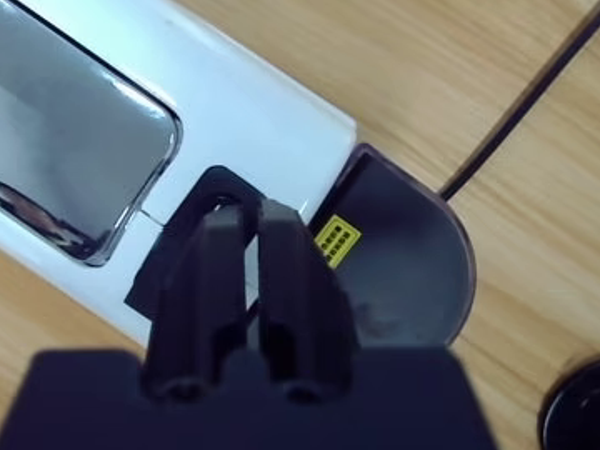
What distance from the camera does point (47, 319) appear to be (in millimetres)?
357

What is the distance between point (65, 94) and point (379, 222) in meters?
0.110

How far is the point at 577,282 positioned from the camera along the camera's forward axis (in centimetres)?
35.3

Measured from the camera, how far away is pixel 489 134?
33.8 cm

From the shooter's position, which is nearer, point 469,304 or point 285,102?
point 285,102

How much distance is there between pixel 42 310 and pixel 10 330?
3.2cm

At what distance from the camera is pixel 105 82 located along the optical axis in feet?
0.404

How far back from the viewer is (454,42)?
1.080 feet

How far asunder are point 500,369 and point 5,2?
361 millimetres

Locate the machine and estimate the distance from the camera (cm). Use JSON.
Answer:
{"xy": [30, 94], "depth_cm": 12.2}

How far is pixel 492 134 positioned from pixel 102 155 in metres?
0.279

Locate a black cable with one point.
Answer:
[582,42]

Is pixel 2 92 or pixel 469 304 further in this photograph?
pixel 469 304

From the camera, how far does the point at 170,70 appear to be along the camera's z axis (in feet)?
0.425

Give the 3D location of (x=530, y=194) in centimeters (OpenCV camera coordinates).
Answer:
(15.0, -2.0, 34.4)

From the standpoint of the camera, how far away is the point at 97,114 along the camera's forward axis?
0.404 feet

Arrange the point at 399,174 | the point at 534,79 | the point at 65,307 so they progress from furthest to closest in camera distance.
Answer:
the point at 65,307
the point at 534,79
the point at 399,174

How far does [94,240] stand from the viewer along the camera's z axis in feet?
0.424

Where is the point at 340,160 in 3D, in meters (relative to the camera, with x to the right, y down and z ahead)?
(0.011, -0.018, 0.142)
